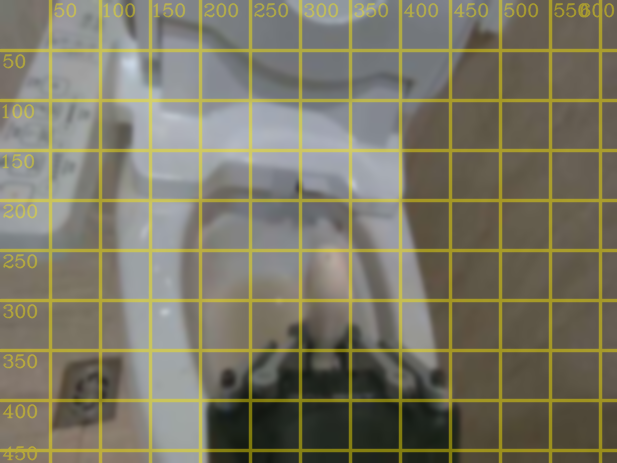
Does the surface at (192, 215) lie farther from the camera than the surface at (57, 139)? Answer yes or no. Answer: Yes
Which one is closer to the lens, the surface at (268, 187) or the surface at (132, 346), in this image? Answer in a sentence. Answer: Out of the surface at (268, 187) and the surface at (132, 346), closest to the camera is the surface at (132, 346).
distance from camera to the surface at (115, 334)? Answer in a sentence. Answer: The photo places the surface at (115, 334) at a depth of 0.702 m.
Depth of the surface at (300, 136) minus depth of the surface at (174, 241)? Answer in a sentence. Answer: The front-to-back separation from the surface at (174, 241) back to the surface at (300, 136) is 0.088 m.
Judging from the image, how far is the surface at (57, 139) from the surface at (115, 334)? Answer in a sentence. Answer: The surface at (57, 139) and the surface at (115, 334) are 0.527 m apart.
